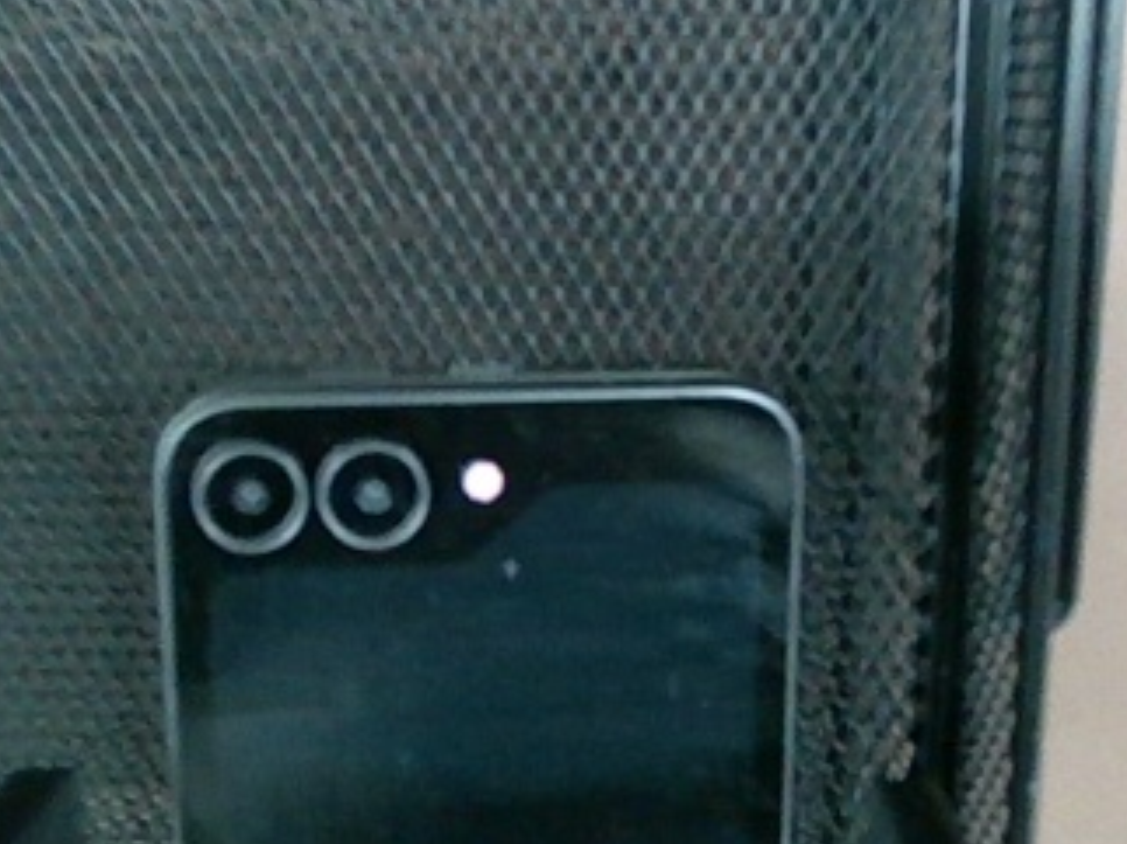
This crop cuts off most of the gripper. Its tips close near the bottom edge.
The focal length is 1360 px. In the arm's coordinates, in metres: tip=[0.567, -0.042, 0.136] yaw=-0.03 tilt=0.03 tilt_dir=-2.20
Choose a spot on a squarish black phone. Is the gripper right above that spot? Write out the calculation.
Squarish black phone: at (484, 723)
Going straight down, the gripper lands at: (496, 747)
Gap right in the image ≈ -0.001 m
Gap up in the image ≈ 0.004 m
Image right, in the arm's axes = (cos(yaw), sin(yaw)) = (cos(-0.03), sin(-0.03)) = (1.000, -0.030)
Image up, in the arm's axes = (-sin(yaw), cos(yaw)) = (0.030, 1.000)
Move = gap right × image right + gap up × image up = -0.001 × (1.000, -0.030) + 0.004 × (0.030, 1.000) = (-0.001, 0.004) m
Goal = tip + move = (0.567, -0.042) + (-0.001, 0.004) = (0.566, -0.038) m
Distance to move = √((-0.001)² + 0.004²) = 0.004 m
Lined up (within 0.02 m)? 0.004 < 0.02, so yes
